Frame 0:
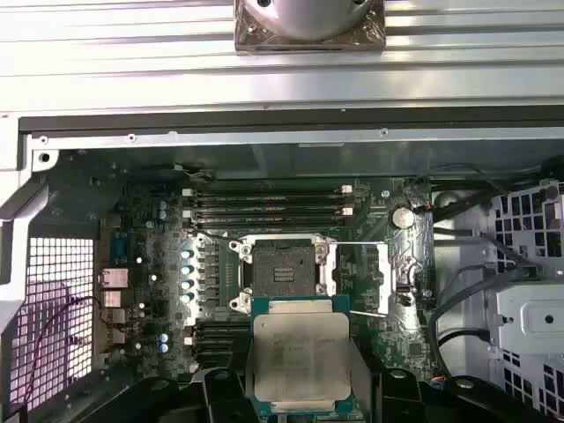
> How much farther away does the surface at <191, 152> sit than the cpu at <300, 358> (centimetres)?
10.2
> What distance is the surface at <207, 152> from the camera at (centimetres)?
25.6
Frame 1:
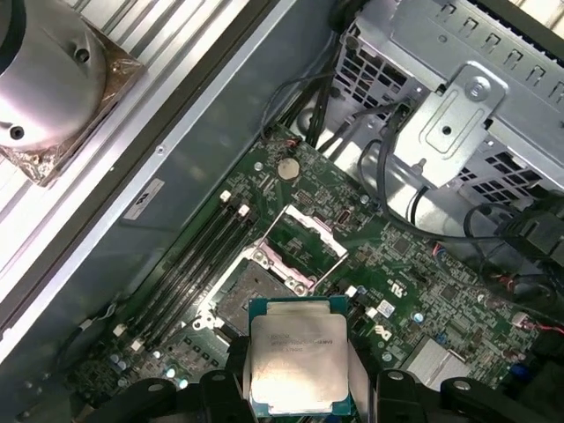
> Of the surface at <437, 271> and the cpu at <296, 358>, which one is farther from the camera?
surface at <437, 271>
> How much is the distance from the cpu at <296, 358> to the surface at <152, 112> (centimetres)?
28.9
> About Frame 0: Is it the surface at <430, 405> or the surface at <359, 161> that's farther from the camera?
surface at <359, 161>
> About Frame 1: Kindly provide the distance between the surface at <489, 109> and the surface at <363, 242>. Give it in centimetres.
14.1
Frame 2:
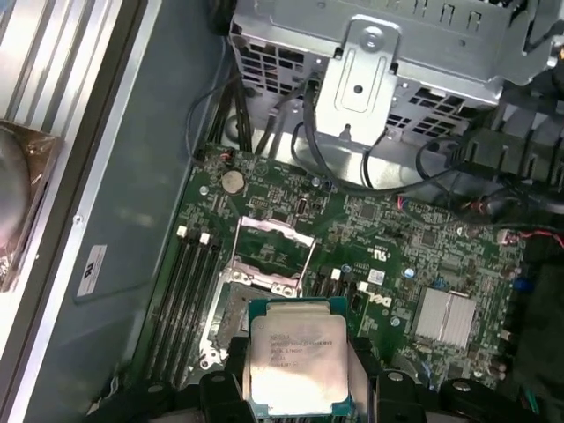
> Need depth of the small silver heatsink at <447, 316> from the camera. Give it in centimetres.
29.3
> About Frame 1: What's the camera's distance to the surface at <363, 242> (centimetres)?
31.4
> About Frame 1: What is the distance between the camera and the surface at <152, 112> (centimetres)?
34.8
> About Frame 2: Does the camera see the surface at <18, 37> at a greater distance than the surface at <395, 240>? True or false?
True
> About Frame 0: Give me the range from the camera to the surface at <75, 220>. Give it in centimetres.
25.8
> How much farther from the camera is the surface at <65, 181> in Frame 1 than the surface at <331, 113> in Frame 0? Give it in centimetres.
15.8
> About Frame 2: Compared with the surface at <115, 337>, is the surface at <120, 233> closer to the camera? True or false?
True
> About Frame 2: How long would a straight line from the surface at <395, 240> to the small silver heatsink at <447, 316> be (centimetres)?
7.6
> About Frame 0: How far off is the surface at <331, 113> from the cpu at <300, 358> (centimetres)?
12.5
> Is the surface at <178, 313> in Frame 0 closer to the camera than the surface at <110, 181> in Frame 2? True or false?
False
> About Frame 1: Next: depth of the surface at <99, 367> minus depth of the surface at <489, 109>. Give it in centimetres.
7.2
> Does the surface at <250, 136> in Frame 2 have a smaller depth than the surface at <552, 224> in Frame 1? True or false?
False
